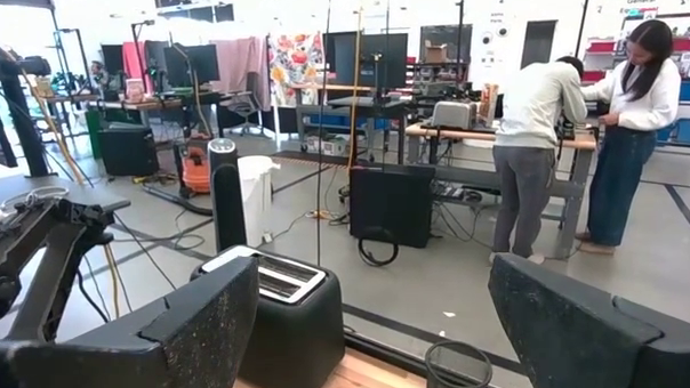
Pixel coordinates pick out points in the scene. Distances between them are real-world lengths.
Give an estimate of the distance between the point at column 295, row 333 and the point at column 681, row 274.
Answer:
2.95 m
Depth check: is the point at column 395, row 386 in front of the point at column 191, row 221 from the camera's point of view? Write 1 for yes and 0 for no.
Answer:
1
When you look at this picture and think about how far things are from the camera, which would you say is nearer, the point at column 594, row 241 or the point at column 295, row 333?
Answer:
the point at column 295, row 333
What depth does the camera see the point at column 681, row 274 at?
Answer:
2.38 m
